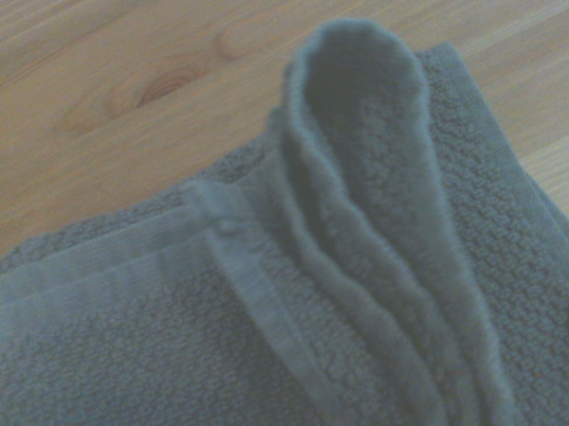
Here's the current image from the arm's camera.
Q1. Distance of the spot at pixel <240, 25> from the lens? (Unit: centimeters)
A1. 25.5 centimeters

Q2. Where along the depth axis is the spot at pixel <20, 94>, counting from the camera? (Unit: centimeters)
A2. 26.1 centimeters

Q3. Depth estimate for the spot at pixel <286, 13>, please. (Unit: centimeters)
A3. 25.4 centimeters

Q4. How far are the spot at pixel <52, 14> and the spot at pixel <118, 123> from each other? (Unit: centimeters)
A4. 6.8 centimeters

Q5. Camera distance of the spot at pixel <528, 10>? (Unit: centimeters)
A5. 23.9 centimeters

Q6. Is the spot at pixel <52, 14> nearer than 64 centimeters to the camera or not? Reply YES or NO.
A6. YES

